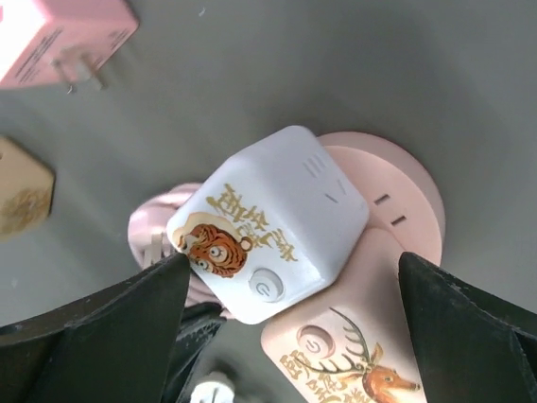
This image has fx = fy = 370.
Q1. Making a two-panel strip of the tiger and the deer arranged as they are in the photo, which panel goes on the right, the deer or the tiger?
A1. the deer

Q2. Suppose someone mistakenly exchanged the positions of the deer and the tiger. Would the tiger end up on the left or right of the deer from this camera's view?
A2. right

